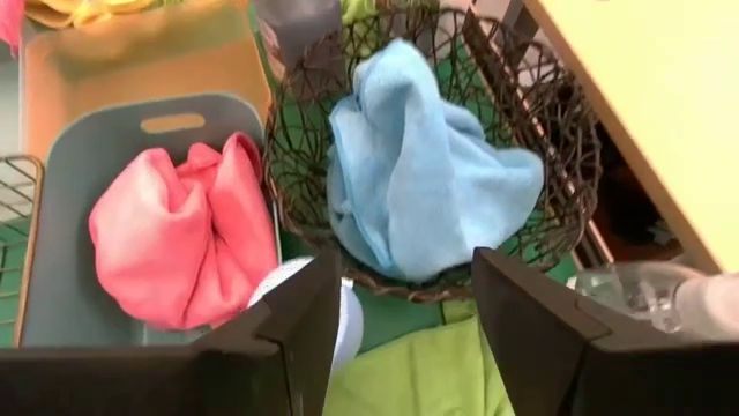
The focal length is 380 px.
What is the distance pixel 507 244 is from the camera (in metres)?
0.375

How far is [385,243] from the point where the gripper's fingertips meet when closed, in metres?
0.198

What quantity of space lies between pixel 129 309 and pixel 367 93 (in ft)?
0.913

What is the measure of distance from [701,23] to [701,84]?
0.365 feet

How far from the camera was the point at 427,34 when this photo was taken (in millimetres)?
428

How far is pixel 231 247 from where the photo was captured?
1.260 feet

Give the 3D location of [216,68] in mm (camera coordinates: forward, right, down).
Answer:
(499, -202, -188)

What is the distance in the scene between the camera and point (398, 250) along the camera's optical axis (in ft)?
0.948

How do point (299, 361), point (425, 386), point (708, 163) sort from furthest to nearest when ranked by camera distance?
point (708, 163) > point (425, 386) > point (299, 361)

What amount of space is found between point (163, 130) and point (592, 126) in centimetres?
41.5

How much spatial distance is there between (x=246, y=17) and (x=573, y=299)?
0.548 metres

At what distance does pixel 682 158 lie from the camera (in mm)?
446

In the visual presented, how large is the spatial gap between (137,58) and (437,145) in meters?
0.464

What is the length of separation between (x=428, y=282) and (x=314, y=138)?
0.207m

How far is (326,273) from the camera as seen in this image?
87mm

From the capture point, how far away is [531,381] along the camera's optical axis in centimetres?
7.4

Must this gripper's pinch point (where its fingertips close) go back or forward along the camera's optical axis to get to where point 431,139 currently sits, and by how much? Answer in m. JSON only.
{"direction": "forward", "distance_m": 0.138}

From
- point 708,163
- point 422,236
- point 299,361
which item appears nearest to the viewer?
point 299,361

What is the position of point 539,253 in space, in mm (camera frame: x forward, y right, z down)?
(344, 158, 40)

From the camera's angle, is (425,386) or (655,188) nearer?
(425,386)

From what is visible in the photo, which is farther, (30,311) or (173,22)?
(173,22)

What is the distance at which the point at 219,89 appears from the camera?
1.600ft

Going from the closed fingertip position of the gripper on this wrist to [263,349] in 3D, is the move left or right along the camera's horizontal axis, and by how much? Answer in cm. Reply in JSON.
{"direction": "left", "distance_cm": 2.6}

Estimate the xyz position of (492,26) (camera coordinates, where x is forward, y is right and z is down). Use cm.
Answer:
(40.9, 13.6, -20.1)

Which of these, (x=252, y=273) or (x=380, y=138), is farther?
(x=252, y=273)

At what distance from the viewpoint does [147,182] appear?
1.034ft

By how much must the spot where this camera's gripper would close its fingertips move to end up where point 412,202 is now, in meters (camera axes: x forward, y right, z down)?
(0.157, 0.021, -0.024)
